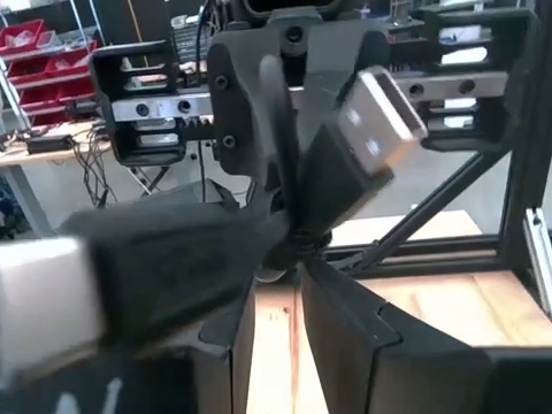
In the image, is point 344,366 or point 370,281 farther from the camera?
point 370,281

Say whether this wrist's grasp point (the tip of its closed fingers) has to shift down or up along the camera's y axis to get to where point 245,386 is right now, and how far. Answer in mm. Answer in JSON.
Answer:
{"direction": "down", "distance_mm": 19}

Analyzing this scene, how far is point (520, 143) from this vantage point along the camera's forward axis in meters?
0.518

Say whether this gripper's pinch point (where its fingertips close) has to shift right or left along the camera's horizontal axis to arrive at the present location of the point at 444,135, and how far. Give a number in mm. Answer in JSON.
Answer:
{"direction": "right", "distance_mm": 76}

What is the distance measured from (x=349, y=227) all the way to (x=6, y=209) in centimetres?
316.0

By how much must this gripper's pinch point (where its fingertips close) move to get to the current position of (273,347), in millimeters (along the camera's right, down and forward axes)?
(-6, 180, 417)

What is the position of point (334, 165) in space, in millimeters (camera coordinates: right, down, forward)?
(15, -11, 100)

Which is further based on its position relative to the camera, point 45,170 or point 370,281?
point 45,170

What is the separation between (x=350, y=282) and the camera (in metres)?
0.087

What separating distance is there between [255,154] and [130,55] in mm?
70

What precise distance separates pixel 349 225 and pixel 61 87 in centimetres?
498.5

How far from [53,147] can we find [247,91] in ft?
7.181

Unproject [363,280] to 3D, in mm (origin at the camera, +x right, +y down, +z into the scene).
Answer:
(144, 121, 627)

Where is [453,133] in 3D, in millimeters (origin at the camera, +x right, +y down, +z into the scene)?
(81, -34, 178)

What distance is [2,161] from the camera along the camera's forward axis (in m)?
1.946

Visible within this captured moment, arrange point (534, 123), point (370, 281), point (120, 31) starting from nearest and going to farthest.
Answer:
point (534, 123) < point (370, 281) < point (120, 31)

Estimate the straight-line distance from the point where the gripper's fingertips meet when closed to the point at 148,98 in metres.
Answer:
0.110

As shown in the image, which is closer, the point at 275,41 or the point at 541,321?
the point at 275,41

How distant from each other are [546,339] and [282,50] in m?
0.528

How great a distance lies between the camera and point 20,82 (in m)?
4.440

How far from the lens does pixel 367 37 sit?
5.59 inches

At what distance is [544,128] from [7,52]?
5.566 metres

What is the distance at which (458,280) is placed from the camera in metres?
0.600

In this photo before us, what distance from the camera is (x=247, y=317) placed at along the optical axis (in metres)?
0.078

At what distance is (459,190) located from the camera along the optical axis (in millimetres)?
542

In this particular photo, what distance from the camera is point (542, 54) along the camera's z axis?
460 mm

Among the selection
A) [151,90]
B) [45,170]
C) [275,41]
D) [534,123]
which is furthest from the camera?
[45,170]
